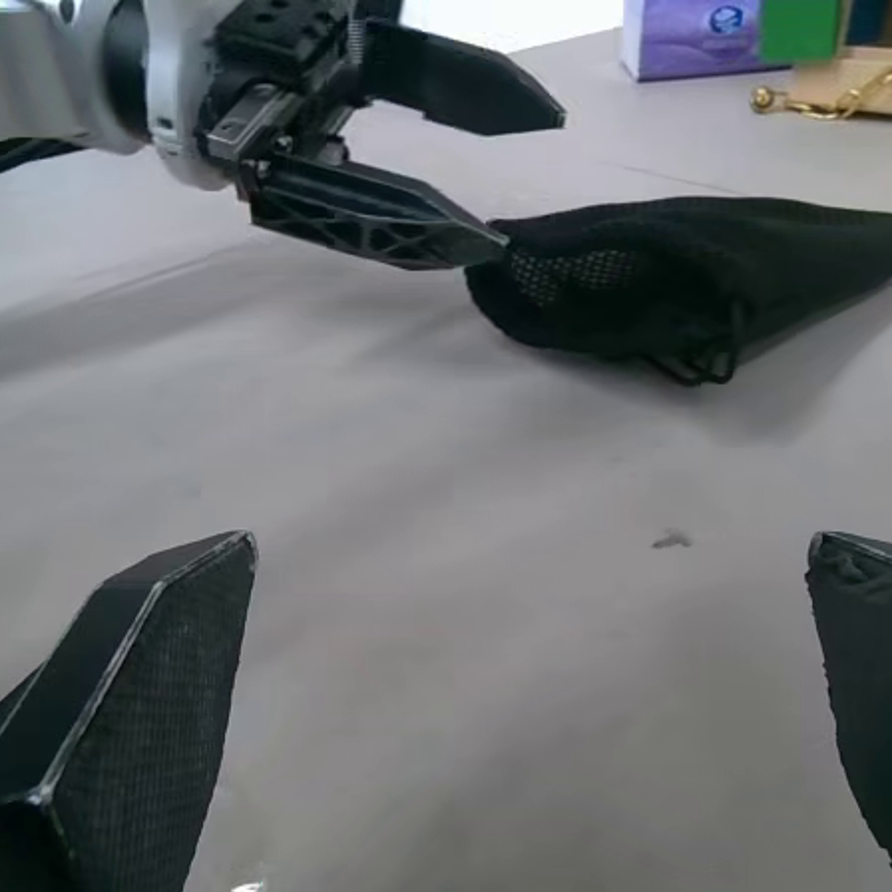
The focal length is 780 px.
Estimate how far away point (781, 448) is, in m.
0.19
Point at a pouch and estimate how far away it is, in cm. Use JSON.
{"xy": [713, 269], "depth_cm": 20.4}
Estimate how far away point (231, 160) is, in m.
0.22
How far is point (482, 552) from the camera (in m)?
0.17
